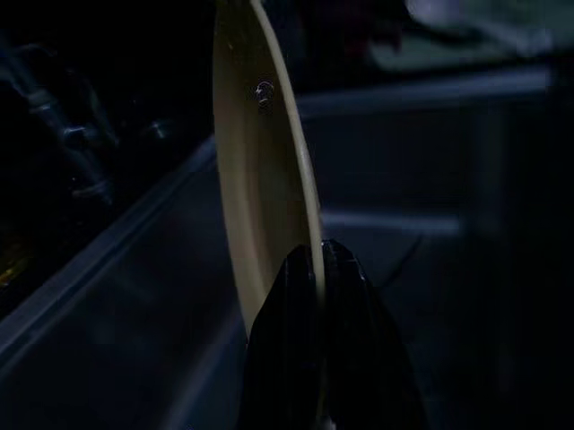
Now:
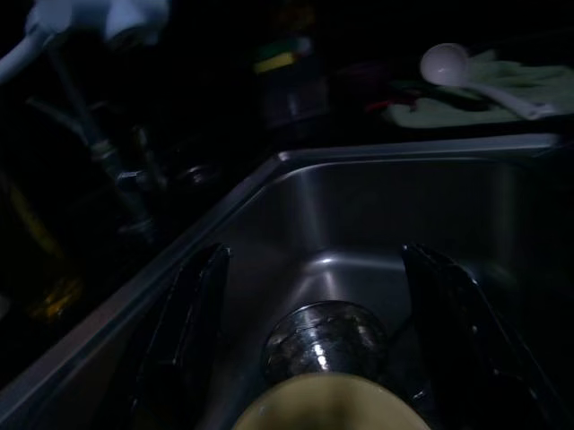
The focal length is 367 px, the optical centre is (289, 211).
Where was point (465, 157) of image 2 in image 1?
[453, 101]
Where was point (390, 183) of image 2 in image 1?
[372, 132]
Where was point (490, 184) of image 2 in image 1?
[479, 131]
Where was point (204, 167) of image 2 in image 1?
[166, 123]
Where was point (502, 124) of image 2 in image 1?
[494, 63]
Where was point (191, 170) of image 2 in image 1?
[154, 125]
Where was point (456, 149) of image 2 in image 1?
[444, 92]
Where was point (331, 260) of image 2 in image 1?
hidden
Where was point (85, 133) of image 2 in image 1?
[16, 81]
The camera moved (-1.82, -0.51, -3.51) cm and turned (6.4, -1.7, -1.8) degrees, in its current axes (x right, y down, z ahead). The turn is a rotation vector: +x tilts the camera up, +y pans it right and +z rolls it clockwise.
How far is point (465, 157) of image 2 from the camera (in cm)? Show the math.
Same point in image 1: (453, 101)
Lens distortion: small
With the camera's turn undone = (453, 101) rotated by (-6.4, 1.7, 1.8) degrees = (464, 148)
Parallax in y = 148 − 157 = -9 px, too small to triangulate
Estimated depth ≈ 46.7 cm
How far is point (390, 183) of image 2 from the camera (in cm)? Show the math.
Same point in image 1: (372, 132)
Lens distortion: small
With the camera's turn undone = (372, 132) rotated by (-6.4, 1.7, 1.8) degrees = (384, 176)
Parallax in y = 176 − 183 = -7 px, too small to triangulate
Estimated depth ≈ 51.7 cm
